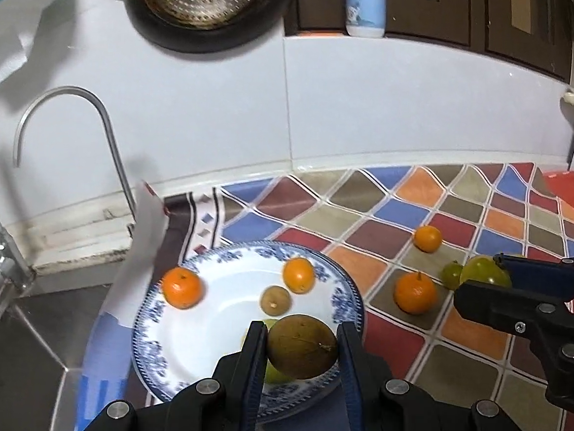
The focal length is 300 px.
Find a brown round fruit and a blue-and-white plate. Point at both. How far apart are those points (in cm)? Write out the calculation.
Brown round fruit: pixel (302, 346), depth ≈ 10.2 cm
Blue-and-white plate: pixel (227, 293), depth ≈ 30.6 cm
Difference across the image ≈ 7.8 cm
Depth difference = 30.6 - 10.2 = 20.4 cm
Distance = sqrt(difference across the image^2 + depth difference^2) = sqrt(7.8^2 + 20.4^2) = 21.8 cm
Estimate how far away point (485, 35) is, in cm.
40.4
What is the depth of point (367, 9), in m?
0.326
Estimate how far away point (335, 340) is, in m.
0.111
